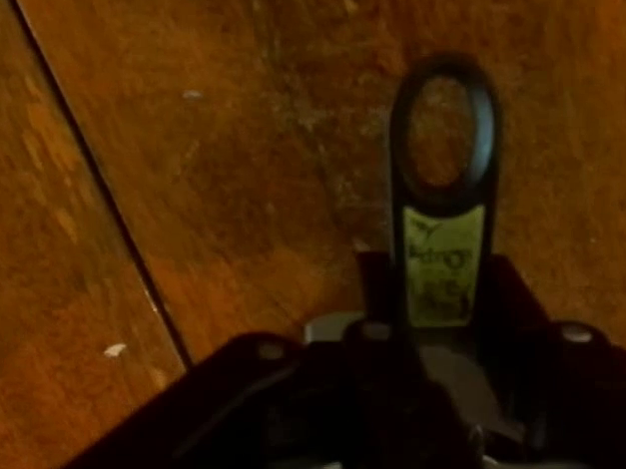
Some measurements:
What depth would a depth sensor at the camera report for pixel (x=202, y=424)?
(A) 59 millimeters
(B) 101 millimeters
(C) 34 millimeters
B
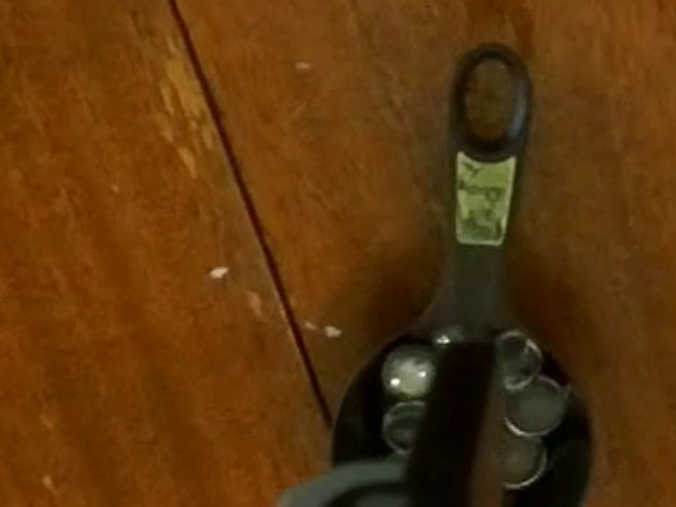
What depth would a depth sensor at the camera report for pixel (x=663, y=277)?
(A) 233 millimeters
(B) 400 millimeters
B
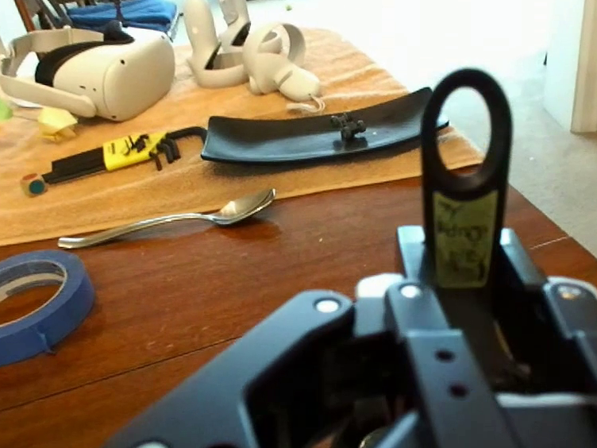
What depth would a depth sensor at the camera report for pixel (x=52, y=446)?
(A) 381 millimeters
(B) 669 millimeters
A
